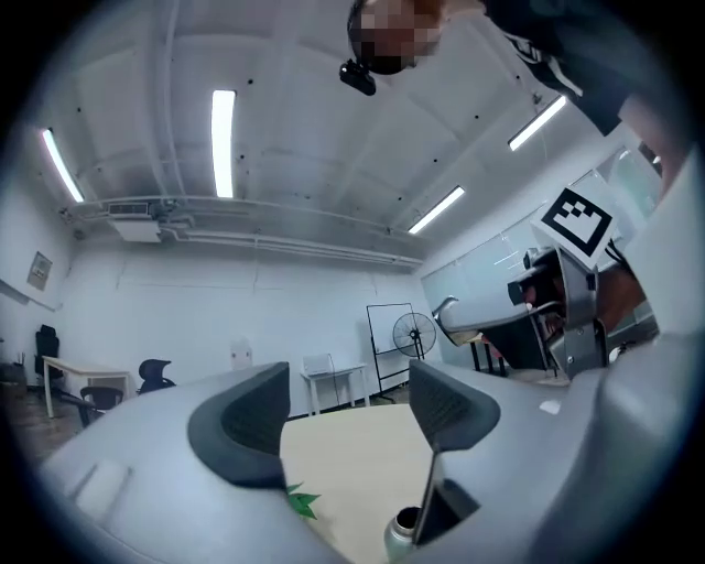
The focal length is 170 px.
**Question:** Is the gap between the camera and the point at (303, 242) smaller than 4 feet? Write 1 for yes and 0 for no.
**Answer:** 0

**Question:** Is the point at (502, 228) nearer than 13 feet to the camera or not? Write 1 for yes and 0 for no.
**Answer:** 1

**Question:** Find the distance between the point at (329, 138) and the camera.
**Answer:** 6.3 feet

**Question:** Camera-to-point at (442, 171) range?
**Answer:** 7.9 feet

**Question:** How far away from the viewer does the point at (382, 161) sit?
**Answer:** 8.0 feet

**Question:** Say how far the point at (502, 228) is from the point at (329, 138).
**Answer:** 11.0 feet

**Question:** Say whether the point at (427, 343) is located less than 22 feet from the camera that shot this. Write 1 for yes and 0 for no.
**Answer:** 1

